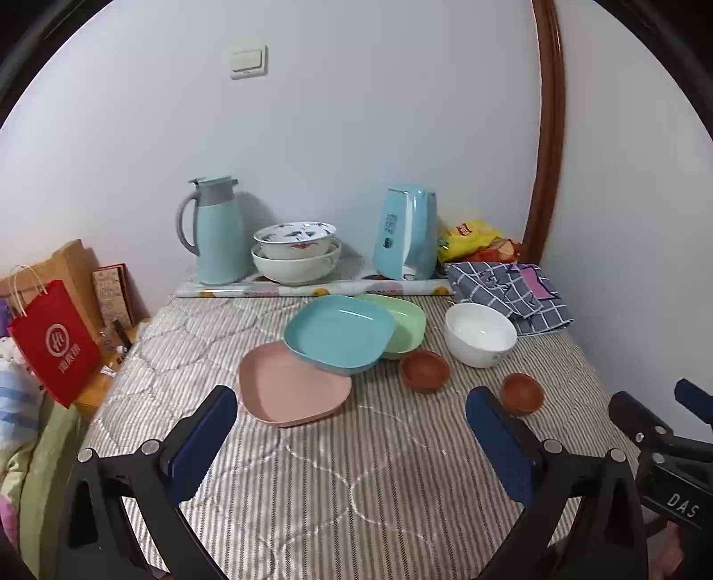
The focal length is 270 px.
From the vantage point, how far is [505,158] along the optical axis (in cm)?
59.1

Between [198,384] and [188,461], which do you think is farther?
[198,384]

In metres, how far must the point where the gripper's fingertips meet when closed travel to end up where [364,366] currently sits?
0.197

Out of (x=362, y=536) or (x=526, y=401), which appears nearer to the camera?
(x=362, y=536)

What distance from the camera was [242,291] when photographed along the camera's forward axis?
0.531m

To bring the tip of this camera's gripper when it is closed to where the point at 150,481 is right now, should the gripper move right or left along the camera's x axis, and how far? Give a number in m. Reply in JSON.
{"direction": "left", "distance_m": 0.055}

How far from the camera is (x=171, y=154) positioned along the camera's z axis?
0.508 meters

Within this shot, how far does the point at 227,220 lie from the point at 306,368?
0.367 meters

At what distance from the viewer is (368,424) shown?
12.56 inches

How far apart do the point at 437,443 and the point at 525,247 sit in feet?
2.331

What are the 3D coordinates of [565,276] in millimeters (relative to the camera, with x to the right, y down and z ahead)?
(598, -95, 595)

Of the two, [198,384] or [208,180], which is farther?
[208,180]

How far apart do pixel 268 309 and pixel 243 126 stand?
0.447 m

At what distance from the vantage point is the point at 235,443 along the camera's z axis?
282mm

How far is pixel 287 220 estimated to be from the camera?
654 mm

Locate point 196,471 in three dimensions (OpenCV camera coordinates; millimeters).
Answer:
(-51, 53, 68)

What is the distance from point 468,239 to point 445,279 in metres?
0.139

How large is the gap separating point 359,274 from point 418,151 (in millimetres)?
345

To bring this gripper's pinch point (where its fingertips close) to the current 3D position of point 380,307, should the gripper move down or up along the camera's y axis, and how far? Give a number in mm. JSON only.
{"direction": "up", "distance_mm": 39}

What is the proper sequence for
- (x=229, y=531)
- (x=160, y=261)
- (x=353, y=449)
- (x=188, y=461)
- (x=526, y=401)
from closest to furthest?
(x=188, y=461) → (x=229, y=531) → (x=353, y=449) → (x=526, y=401) → (x=160, y=261)

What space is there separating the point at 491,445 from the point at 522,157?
82.7 centimetres

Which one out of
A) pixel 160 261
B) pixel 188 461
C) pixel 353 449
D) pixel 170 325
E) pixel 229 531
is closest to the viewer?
pixel 188 461

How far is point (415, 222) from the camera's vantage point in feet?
1.574

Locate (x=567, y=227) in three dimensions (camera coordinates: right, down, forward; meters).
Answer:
(0.597, -0.231, 0.563)

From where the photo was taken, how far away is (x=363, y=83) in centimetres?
47.9

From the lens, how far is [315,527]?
0.211 metres

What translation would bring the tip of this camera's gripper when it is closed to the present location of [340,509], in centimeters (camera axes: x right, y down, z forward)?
(-1.2, 17.1, 9.9)
